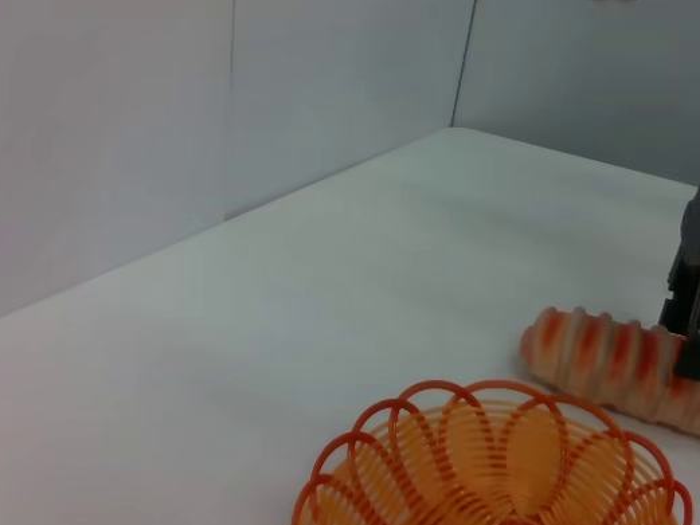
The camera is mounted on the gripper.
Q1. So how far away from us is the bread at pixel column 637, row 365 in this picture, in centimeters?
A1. 42.4 cm

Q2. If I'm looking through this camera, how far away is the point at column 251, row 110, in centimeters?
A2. 58.2 cm

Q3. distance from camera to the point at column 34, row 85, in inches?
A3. 16.5 in

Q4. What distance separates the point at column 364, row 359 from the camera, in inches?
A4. 18.0 in

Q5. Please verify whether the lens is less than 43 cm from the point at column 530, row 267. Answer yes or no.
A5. No

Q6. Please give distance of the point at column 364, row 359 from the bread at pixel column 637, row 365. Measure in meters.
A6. 0.142 m

